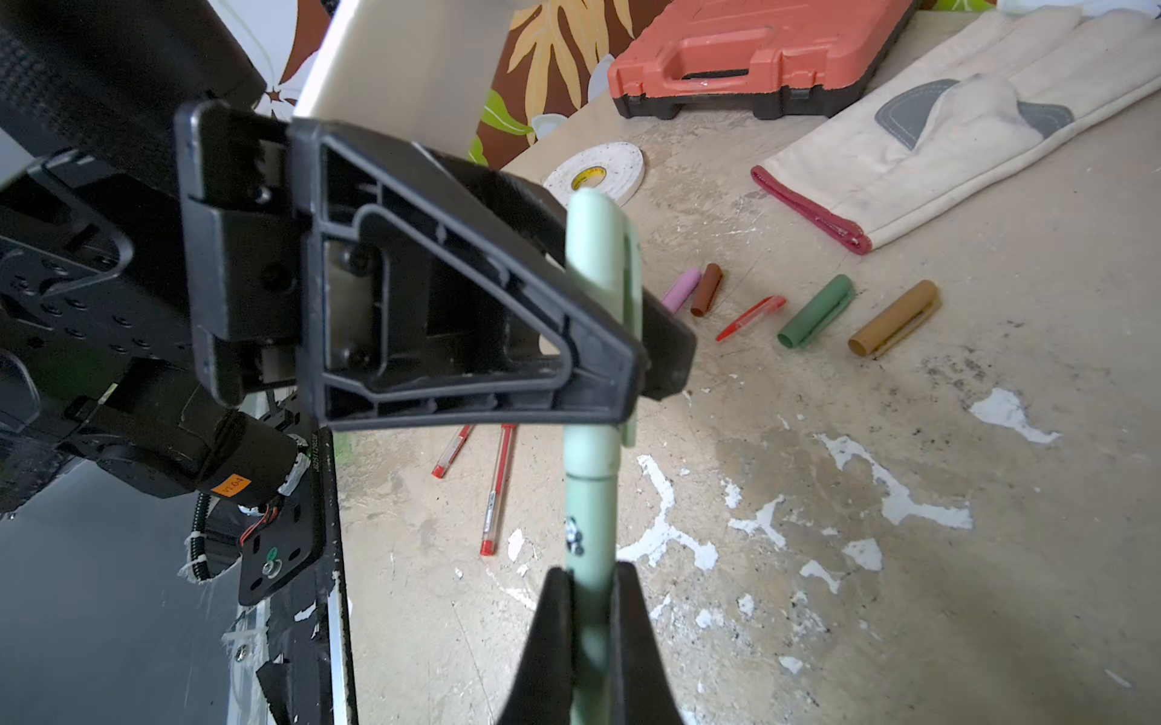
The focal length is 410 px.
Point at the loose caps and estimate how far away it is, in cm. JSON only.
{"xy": [817, 310], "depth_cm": 25.6}
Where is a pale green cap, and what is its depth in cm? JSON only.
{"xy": [597, 252], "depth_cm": 8.6}
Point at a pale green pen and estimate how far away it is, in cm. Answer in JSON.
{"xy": [587, 502], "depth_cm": 8.6}
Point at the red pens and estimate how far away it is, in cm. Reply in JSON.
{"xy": [499, 490], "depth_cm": 28.2}
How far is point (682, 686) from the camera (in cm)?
19.2
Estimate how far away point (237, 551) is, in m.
0.342
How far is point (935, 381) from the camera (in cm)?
22.0
